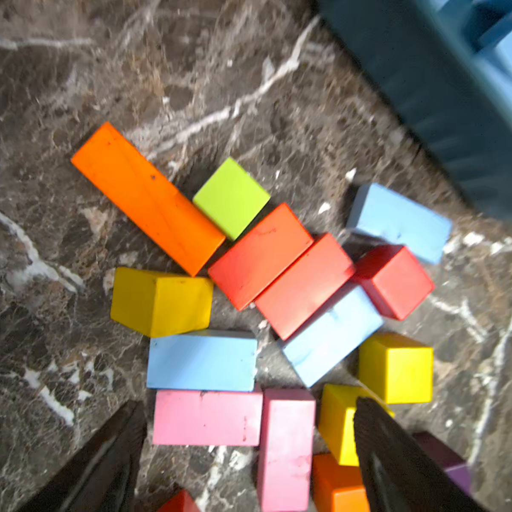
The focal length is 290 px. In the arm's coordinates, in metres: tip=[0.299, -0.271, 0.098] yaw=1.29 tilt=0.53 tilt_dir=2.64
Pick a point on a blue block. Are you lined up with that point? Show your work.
Blue block: at (201, 361)
Where the gripper would land: (229, 349)
Error right in the picture: about -0.015 m
Error up in the picture: about -0.005 m
Picture right, in the arm's axes = (cos(yaw), sin(yaw)) = (cos(1.29), sin(1.29)) = (0.277, 0.961)
Picture up, in the arm's axes = (-sin(yaw), cos(yaw)) = (-0.961, 0.277)
Move = error right * picture right + error up * picture up = -0.015 * (0.277, 0.961) + (-0.005) * (-0.961, 0.277) = (0.001, -0.016) m
Goal = tip + move = (0.299, -0.271) + (0.001, -0.016) = (0.300, -0.287) m
Distance to move = sqrt(0.001^2 + (-0.016)^2) = 0.016 m
Lined up (within 0.02 m)? 0.016 < 0.02, so yes
